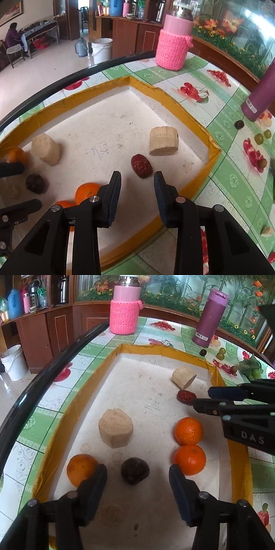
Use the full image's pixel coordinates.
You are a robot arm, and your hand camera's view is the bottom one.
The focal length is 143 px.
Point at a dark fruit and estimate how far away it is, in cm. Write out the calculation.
Position in the image: (135, 471)
Edges: (122, 478), (146, 462)
Size in the image = √((146 − 122)² + (478 − 462)²) = 29 px
True size ≈ 2.7 cm
Distance from the camera = focal length × true size / size in the image = 143 × 2.7 / 29 = 13.3 cm
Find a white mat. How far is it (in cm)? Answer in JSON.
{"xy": [139, 381], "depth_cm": 21.8}
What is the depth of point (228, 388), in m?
0.14
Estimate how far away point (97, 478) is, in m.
0.09
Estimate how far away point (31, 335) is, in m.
0.84
